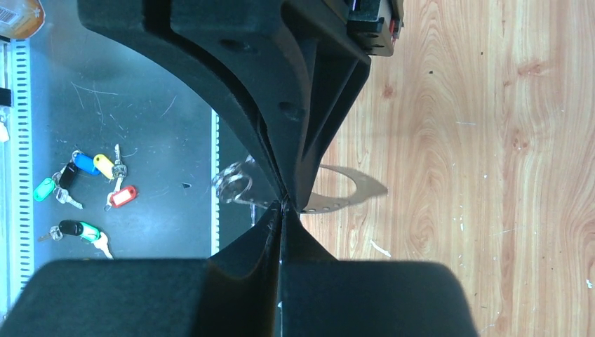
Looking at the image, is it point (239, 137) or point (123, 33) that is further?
point (239, 137)

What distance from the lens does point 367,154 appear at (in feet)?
1.326

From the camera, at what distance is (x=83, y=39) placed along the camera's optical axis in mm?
486

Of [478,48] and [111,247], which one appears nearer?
[478,48]

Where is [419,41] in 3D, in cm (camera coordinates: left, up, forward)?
(-16.1, 16.1, 38.7)

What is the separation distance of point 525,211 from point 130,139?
0.562m

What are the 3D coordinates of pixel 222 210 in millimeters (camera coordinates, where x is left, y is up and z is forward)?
(107, -64, 445)

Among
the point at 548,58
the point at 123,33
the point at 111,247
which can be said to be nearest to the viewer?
the point at 123,33

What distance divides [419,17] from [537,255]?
33.2cm

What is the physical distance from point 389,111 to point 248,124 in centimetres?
32.9

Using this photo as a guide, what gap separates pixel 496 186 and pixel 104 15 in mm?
430

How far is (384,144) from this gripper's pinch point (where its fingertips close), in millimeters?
284

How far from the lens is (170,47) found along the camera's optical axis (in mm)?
67

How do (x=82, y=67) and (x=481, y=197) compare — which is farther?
(x=82, y=67)

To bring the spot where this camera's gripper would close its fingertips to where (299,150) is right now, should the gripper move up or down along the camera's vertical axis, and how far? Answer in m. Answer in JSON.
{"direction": "up", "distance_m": 0.025}

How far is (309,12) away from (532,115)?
41.5 cm

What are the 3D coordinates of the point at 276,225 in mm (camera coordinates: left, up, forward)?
(7, -21, 108)

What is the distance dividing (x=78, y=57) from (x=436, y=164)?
574mm

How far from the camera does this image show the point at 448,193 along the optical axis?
38.5 centimetres

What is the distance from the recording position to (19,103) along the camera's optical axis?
0.517m

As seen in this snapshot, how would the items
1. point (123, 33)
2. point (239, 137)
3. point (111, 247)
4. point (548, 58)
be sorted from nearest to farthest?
point (123, 33)
point (239, 137)
point (548, 58)
point (111, 247)

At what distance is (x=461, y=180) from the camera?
0.382 meters

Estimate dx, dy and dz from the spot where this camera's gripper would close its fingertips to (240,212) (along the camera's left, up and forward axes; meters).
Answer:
(0.073, -0.047, 0.291)

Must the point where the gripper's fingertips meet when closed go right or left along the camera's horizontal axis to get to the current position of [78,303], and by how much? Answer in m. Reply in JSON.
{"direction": "left", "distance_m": 0.016}

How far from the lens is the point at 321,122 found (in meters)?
0.125

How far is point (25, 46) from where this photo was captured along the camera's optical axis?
50.9 centimetres

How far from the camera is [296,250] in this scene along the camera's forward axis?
0.276ft
